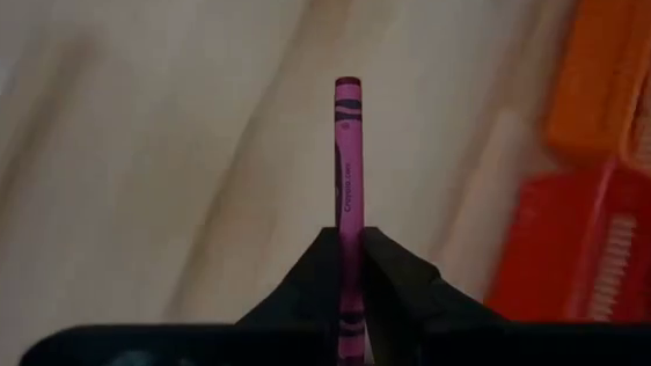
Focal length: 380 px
Next: the surface at (247, 266) or the magenta crayon at pixel (346, 149), which is closer to the camera? -> magenta crayon at pixel (346, 149)
Next: the surface at (550, 107) or the surface at (612, 102), which is closer to the camera? -> surface at (612, 102)
Next: the surface at (205, 19) or the surface at (382, 21), which is closer to the camera? -> surface at (205, 19)
Next: the surface at (81, 335) or the surface at (267, 211), which is closer to the camera? -> surface at (81, 335)
I'm wondering how far the surface at (382, 21) is from the magenta crayon at pixel (346, 149). Use cm. -> 13.3
how far is it the surface at (81, 335) to the surface at (205, 19)
Use cm. -> 16.5
